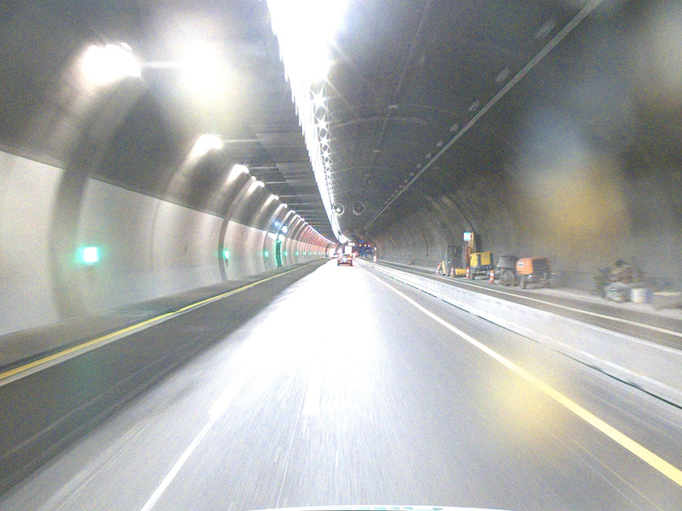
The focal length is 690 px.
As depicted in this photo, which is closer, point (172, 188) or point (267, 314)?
point (267, 314)

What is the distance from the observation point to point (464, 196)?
49.7 metres

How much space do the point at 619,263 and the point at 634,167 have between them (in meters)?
3.18

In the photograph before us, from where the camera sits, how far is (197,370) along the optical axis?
9046mm

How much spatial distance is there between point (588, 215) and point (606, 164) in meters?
4.48

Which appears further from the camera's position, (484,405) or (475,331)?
(475,331)

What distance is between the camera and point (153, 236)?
21879 millimetres

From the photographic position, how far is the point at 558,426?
6128 mm

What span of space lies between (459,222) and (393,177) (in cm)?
696

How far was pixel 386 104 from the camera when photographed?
32.2 metres

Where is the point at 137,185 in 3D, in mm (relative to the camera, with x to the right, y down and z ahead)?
(-5613, -1843, 19060)

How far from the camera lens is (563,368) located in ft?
30.2

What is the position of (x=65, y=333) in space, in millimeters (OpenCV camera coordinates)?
(-4844, 1310, 12208)

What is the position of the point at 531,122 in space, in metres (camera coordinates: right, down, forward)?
(7.69, -5.13, 27.58)

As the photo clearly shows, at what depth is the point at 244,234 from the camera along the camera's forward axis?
42565 millimetres

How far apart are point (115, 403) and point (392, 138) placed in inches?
1408

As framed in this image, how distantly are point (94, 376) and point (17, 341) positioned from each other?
3459 millimetres

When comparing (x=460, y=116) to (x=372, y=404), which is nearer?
(x=372, y=404)

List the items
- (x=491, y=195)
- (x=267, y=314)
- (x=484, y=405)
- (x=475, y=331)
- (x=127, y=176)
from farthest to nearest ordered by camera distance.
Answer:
1. (x=491, y=195)
2. (x=127, y=176)
3. (x=267, y=314)
4. (x=475, y=331)
5. (x=484, y=405)

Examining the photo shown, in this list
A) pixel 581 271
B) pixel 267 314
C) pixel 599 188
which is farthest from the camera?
pixel 581 271

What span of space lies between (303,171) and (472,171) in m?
13.7

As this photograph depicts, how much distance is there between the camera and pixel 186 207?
25.5 metres

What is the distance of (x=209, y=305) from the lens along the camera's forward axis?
1954cm
